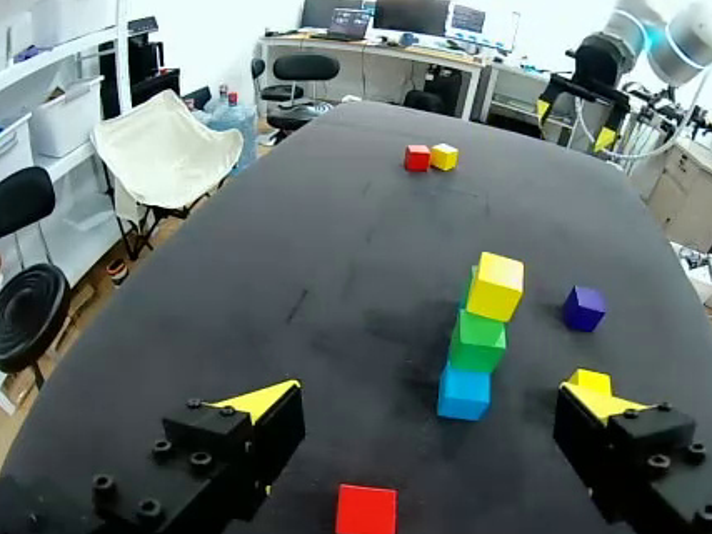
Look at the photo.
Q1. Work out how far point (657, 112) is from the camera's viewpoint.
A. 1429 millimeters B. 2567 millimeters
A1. A

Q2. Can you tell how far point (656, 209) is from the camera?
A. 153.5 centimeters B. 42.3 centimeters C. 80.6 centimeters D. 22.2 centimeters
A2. A

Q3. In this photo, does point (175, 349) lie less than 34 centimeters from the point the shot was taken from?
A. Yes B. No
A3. A

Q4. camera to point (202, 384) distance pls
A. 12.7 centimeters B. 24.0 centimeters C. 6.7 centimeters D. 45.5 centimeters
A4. B

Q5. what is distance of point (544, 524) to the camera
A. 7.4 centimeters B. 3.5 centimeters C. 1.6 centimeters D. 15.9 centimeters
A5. D

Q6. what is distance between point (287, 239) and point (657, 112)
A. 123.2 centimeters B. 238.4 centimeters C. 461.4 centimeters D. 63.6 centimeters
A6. B

